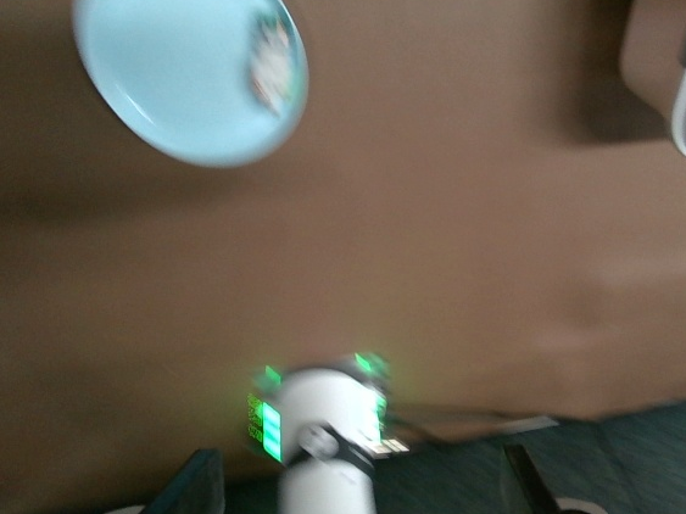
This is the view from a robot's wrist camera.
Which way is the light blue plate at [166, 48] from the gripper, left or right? Left.
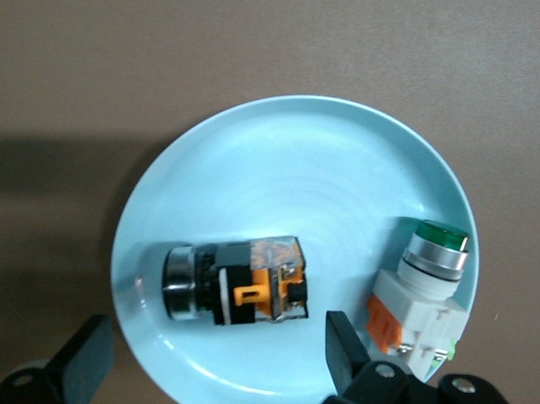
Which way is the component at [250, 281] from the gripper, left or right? Right.
